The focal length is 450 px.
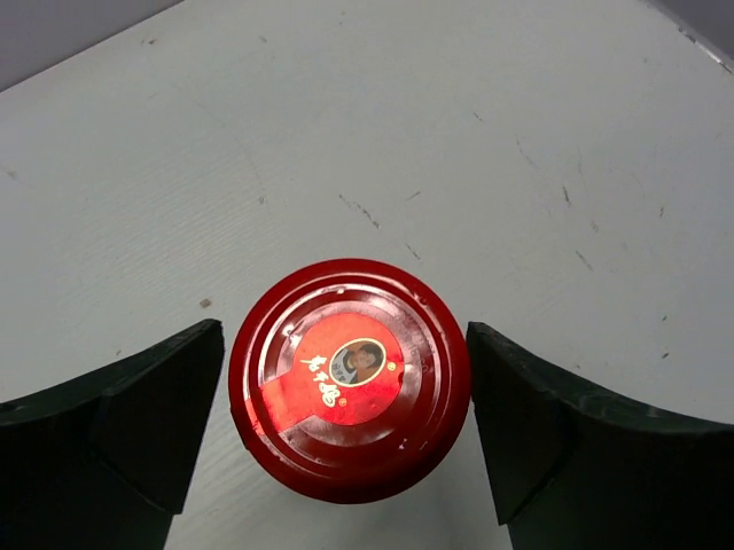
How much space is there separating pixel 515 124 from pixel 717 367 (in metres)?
0.189

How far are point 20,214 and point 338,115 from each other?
0.705 ft

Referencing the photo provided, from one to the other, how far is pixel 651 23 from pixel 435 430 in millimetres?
370

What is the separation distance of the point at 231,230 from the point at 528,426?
0.227 meters

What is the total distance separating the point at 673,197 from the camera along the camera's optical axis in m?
0.284

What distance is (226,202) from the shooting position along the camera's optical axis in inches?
11.23

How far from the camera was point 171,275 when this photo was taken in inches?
10.63

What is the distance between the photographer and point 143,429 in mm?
97

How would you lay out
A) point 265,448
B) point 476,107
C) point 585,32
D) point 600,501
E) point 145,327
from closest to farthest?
point 600,501, point 265,448, point 145,327, point 476,107, point 585,32

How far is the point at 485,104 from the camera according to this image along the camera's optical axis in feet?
1.008

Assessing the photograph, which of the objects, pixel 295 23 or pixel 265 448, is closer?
pixel 265 448

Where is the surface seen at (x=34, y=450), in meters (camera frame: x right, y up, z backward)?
(-0.047, -0.025, -0.065)

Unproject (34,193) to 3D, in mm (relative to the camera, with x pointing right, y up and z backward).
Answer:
(-209, 56, -288)

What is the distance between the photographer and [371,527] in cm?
22.8

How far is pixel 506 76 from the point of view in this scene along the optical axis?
31.5cm

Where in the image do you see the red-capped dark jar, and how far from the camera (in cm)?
[350,384], 12.0 cm

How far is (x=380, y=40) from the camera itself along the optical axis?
32.5 centimetres

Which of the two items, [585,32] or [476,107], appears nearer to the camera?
[476,107]
